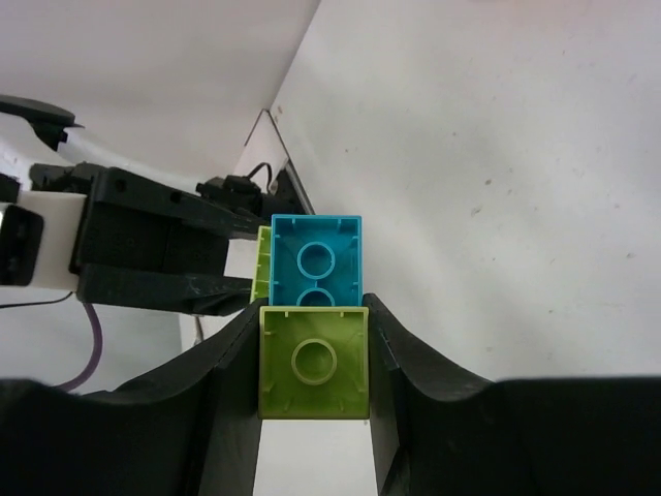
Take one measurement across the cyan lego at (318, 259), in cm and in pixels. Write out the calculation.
True size: about 3.2 cm
Endpoints: (271, 259), (362, 259)
Size in pixels = 362 - 271 = 91 px
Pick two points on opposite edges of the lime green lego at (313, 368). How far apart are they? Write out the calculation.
True size: about 3.1 cm
Endpoints: (313, 308), (313, 417)
Size in pixels = 417 - 308 = 109 px
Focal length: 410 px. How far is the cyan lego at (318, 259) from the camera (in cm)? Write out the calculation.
Distance from the camera = focal length * true size / size in pixels = 410 * 3.2 / 91 = 14.4 cm
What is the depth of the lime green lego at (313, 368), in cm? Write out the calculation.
Distance from the camera = focal length * true size / size in pixels = 410 * 3.1 / 109 = 11.7 cm
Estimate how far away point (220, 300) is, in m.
0.278
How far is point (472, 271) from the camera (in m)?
0.358
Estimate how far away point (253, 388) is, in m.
0.115
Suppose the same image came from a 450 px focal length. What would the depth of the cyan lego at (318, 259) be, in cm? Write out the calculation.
Distance from the camera = focal length * true size / size in pixels = 450 * 3.2 / 91 = 15.8 cm
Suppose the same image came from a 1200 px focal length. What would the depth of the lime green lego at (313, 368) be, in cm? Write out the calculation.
Distance from the camera = focal length * true size / size in pixels = 1200 * 3.1 / 109 = 34.1 cm
